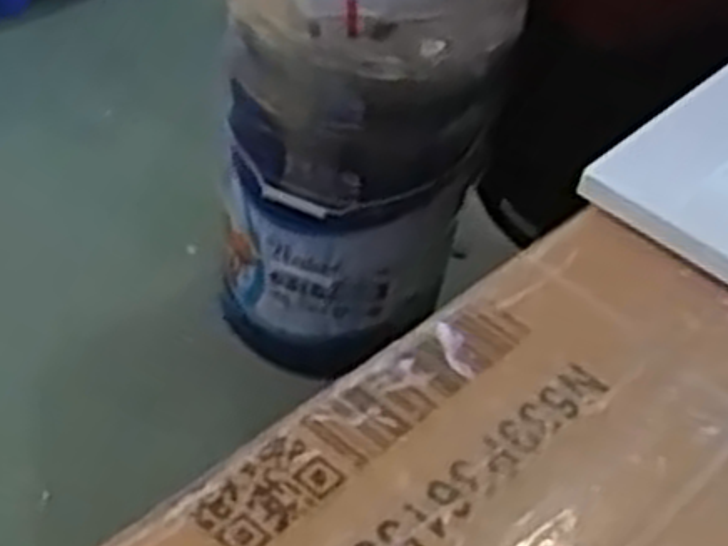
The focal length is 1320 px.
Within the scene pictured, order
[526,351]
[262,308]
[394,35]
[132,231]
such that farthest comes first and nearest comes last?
1. [132,231]
2. [262,308]
3. [394,35]
4. [526,351]

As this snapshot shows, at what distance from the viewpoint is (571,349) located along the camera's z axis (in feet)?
1.635

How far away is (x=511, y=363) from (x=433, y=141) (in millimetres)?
804

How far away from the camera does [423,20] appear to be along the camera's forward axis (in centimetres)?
114.0

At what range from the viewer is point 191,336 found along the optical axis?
5.531ft

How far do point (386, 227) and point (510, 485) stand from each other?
83.7 cm

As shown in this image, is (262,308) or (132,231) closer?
(262,308)

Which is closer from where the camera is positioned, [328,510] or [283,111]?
[328,510]

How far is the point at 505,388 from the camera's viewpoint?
0.484 m

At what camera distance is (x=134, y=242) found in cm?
175.6

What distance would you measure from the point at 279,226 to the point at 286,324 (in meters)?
0.142

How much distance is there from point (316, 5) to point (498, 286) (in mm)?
669

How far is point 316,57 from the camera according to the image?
3.833ft

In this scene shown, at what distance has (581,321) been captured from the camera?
1.672 ft

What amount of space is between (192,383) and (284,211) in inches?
17.46

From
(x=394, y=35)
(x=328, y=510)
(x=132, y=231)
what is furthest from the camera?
(x=132, y=231)

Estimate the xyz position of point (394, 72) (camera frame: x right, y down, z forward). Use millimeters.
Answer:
(27, -177, 1166)

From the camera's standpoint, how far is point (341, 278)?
53.07 inches

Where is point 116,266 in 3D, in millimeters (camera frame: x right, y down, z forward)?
(-335, -9, 1765)

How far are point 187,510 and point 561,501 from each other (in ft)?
0.417

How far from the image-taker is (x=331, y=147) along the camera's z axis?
1329 mm

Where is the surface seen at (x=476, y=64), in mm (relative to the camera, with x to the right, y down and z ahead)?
(100, -186, 1182)

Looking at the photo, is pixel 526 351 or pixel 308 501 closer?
pixel 308 501
